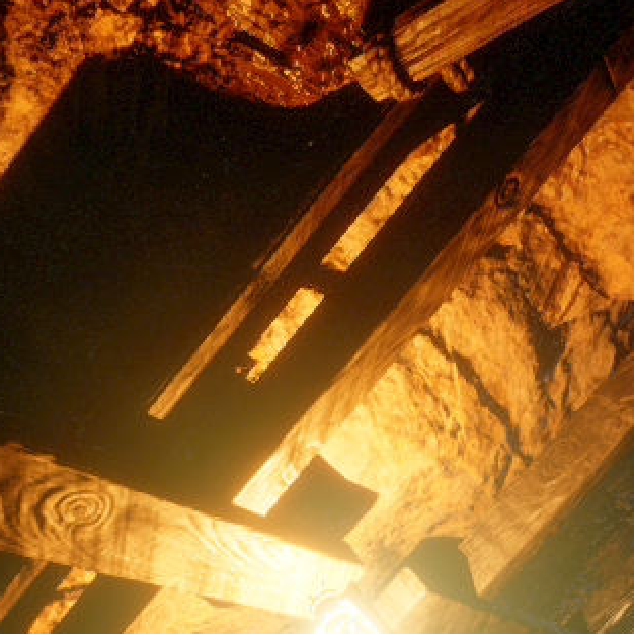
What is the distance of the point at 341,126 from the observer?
1.87 m

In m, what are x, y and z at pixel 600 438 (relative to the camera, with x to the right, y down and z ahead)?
(1.38, 0.60, 2.98)

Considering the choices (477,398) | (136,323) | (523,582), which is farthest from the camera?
(523,582)

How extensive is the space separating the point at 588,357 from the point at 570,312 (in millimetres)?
413

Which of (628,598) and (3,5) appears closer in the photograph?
(3,5)

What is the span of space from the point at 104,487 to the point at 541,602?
403cm

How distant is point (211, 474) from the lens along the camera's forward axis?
2.01 meters

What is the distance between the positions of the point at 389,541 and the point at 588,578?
8.70ft

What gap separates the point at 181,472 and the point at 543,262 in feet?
5.56

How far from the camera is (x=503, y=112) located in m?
1.98

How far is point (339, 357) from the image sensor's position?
1.91 meters

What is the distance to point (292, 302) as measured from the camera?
2.30m

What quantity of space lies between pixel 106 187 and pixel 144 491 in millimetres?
823

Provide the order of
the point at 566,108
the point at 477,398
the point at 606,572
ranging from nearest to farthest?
the point at 566,108, the point at 477,398, the point at 606,572

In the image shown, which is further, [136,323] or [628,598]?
[628,598]

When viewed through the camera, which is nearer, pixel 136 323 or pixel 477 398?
pixel 136 323

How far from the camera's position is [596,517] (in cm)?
431

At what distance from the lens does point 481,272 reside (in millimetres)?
2672

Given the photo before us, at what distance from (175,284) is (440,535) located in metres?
1.94

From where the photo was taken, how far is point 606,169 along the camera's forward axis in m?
2.52

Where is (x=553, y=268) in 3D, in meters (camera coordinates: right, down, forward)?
(1.01, -0.19, 2.73)

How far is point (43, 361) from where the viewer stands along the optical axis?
200cm

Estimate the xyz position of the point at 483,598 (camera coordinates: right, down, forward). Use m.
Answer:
(0.83, 1.41, 2.99)
